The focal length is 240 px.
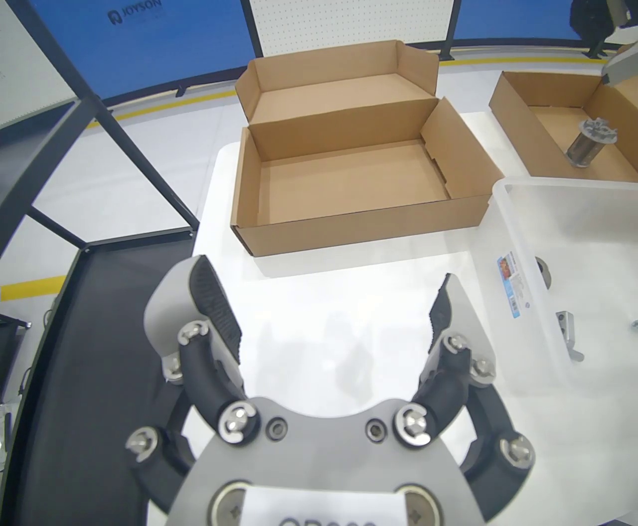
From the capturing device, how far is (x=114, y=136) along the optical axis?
38.5cm

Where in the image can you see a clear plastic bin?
(549, 182)

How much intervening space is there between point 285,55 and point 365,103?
9.30 inches

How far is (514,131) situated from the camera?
37.1 cm

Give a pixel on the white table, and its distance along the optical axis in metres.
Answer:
(220, 198), 0.381 metres

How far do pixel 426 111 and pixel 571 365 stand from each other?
1.277 feet

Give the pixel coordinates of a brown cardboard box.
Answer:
(349, 224)

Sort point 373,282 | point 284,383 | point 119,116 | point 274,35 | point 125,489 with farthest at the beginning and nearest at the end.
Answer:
point 119,116, point 274,35, point 125,489, point 373,282, point 284,383

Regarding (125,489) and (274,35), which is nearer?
(125,489)

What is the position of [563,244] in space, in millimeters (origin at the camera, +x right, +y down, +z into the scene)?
(317, -27, 285)

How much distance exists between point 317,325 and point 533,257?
21.2cm

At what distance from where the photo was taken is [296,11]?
131.3 cm

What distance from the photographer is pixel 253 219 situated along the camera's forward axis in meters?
0.336

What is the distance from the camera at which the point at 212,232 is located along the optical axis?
0.348 meters

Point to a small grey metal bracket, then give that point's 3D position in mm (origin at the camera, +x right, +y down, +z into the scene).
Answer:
(570, 332), at (262, 70, 225)

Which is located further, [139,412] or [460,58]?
[460,58]

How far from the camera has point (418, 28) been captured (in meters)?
1.446

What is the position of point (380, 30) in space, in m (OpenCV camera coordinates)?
(0.411, -1.517, 1.440)

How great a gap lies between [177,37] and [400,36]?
55.92 inches

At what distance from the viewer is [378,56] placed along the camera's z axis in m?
0.469

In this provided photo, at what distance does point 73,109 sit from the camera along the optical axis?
0.305 metres
